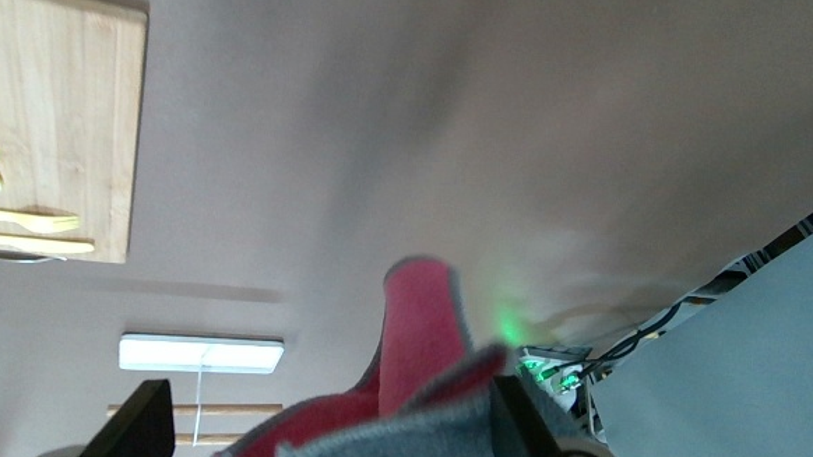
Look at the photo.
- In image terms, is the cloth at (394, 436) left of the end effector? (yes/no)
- no
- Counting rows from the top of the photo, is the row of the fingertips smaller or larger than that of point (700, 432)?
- smaller
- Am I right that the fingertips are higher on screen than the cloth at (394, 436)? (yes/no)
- yes
